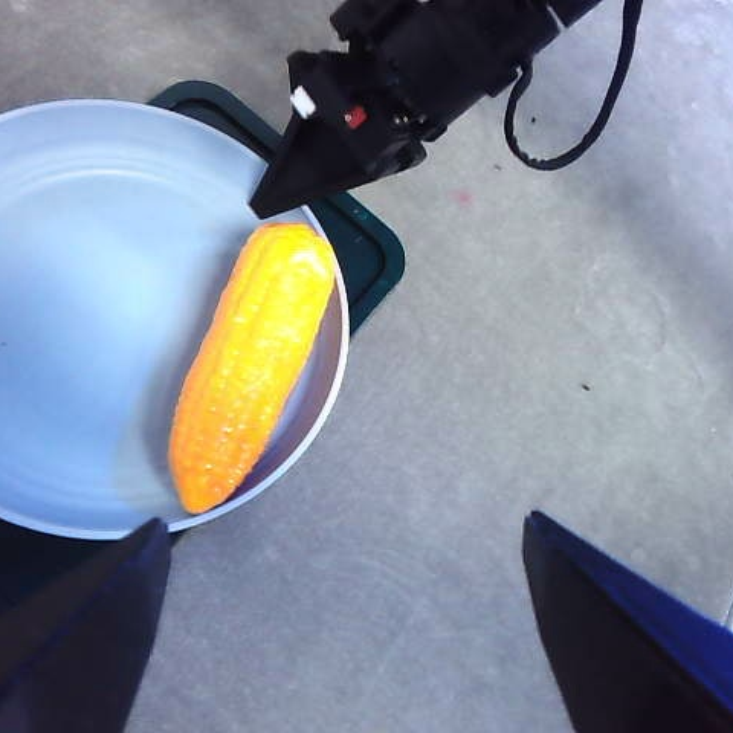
**Poking the plate @ [48, 263] so it moves toward the image's vertical centre line: left or right side?**
left

**Which side edge of the frame is the corn farthest from: left or right?**
right

**Sweeping your eyes across from the left edge, would the corn be seen before or after the midpoint?**
before

**If this photo were flipped horizontally, which side would the plate @ [48, 263] be on, left or right?**
right

